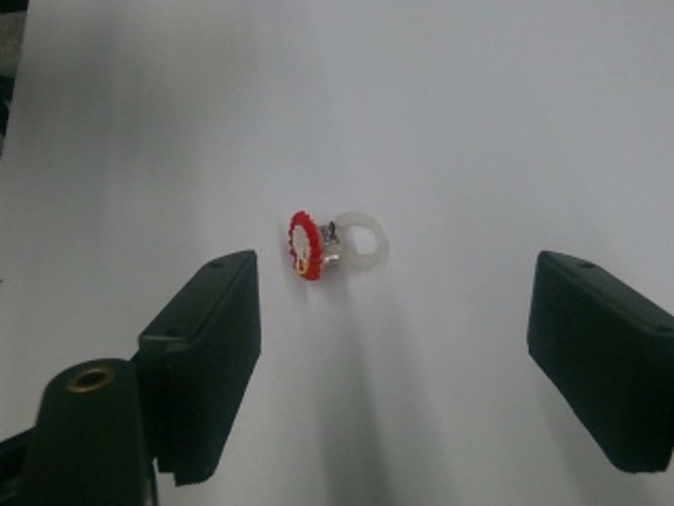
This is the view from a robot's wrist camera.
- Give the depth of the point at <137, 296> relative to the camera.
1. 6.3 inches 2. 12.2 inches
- 1. 6.3 inches
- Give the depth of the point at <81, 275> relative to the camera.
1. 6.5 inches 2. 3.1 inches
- 1. 6.5 inches
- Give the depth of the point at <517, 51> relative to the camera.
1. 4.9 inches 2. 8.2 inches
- 2. 8.2 inches
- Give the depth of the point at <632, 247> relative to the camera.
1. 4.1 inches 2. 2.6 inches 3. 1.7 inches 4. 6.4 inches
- 4. 6.4 inches
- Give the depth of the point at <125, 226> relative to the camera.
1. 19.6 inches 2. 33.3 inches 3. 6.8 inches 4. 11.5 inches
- 3. 6.8 inches
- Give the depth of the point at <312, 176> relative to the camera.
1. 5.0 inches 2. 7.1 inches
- 2. 7.1 inches
